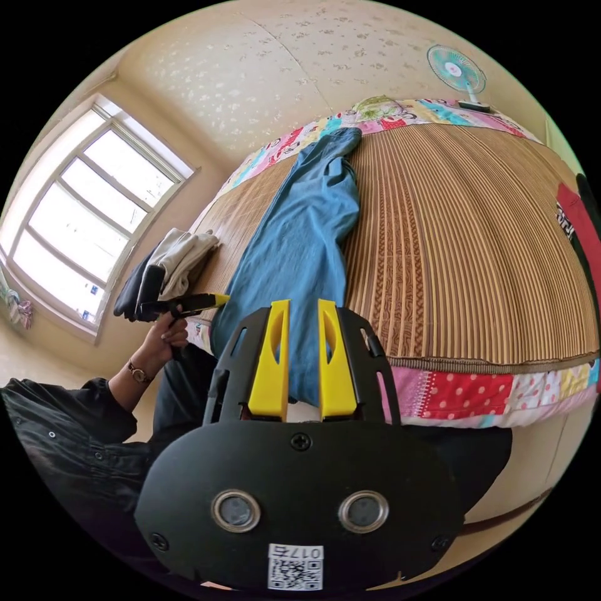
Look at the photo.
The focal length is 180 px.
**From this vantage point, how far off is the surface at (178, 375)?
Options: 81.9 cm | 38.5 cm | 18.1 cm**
38.5 cm

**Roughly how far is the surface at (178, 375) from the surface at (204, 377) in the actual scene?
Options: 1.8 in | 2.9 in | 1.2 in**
2.9 in

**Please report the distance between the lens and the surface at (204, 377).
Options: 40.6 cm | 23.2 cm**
40.6 cm

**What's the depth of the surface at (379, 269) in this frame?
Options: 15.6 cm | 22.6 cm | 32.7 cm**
22.6 cm

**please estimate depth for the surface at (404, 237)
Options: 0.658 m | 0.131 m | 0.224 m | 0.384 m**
0.224 m

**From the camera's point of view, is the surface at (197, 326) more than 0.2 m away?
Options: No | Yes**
Yes

